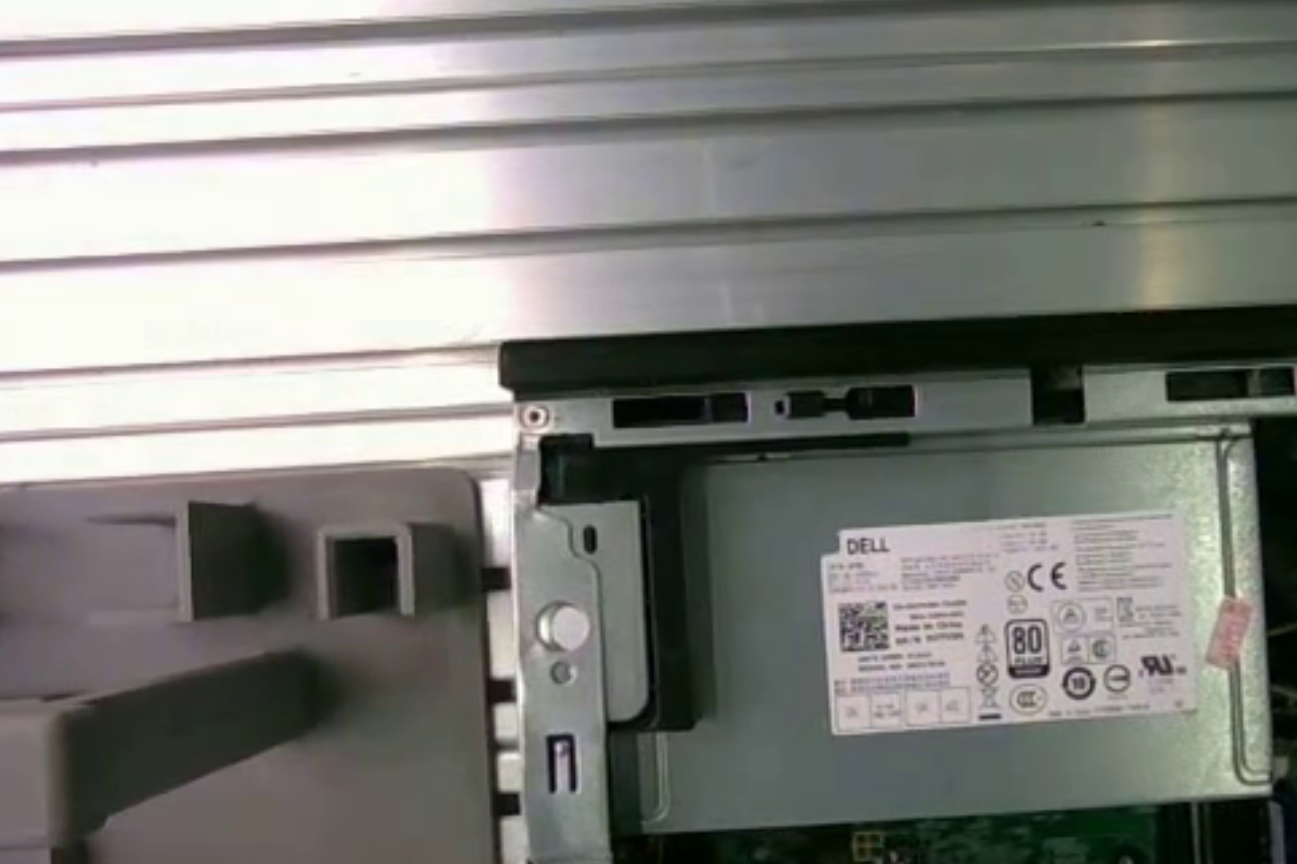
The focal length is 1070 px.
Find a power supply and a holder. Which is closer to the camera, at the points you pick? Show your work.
Power supply: pixel (964, 631), depth ~ 22.2 cm
Holder: pixel (415, 658), depth ~ 37.1 cm
Compare the depths: 22.2 < 37.1
Closer to the camera: power supply
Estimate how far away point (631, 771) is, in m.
0.218
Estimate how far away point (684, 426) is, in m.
0.213
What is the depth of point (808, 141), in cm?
38.5
